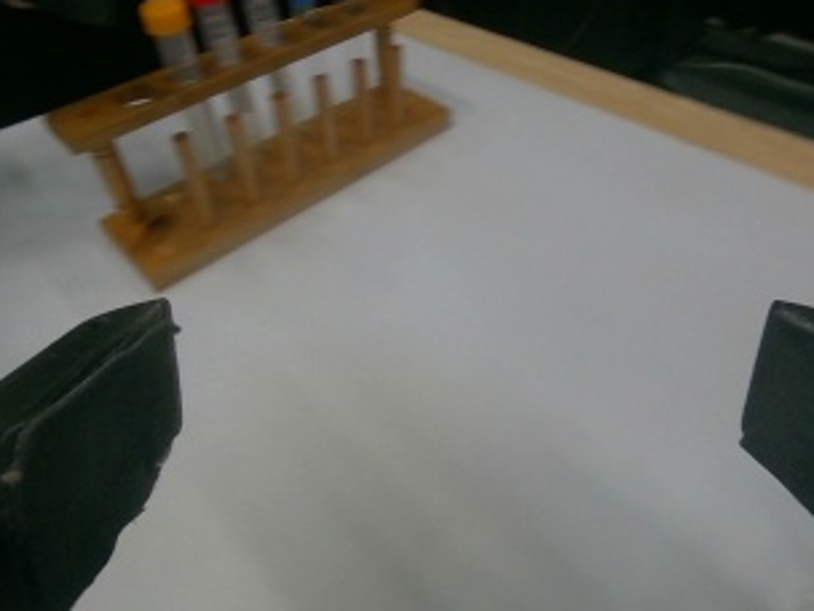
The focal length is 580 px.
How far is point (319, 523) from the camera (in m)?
0.229
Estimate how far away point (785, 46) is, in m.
1.832
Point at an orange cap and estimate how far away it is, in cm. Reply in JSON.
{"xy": [161, 12], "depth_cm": 28.5}
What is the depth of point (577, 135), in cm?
41.6
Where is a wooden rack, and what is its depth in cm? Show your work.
Pixel: (175, 229)
Edges: (113, 198), (396, 45)
Apparent size = sqrt((396 - 113)^2 + (198 - 45)^2) = 322 px
Real size: about 20.5 cm
Depth = focal length * real size / apparent size = 580 * 20.5 / 322 = 36.9 cm
